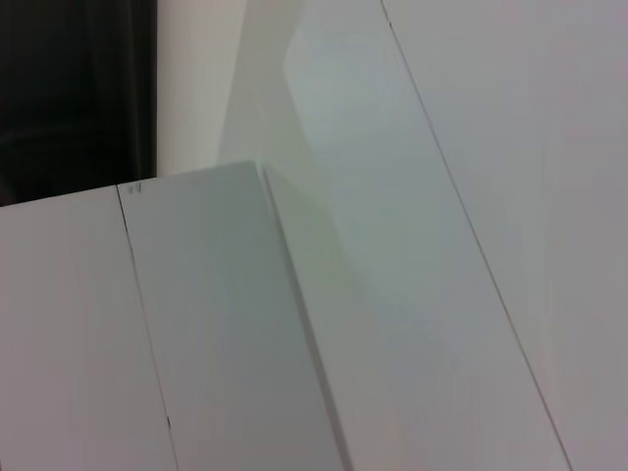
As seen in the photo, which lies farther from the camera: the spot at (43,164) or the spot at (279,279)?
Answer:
The spot at (43,164).
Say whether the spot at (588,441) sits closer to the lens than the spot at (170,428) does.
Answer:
Yes.
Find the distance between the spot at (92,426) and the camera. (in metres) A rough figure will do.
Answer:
~1.2 metres.
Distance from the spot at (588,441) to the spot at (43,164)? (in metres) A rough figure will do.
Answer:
~4.4 metres.
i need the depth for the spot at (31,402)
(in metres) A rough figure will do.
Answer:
~1.2 metres.
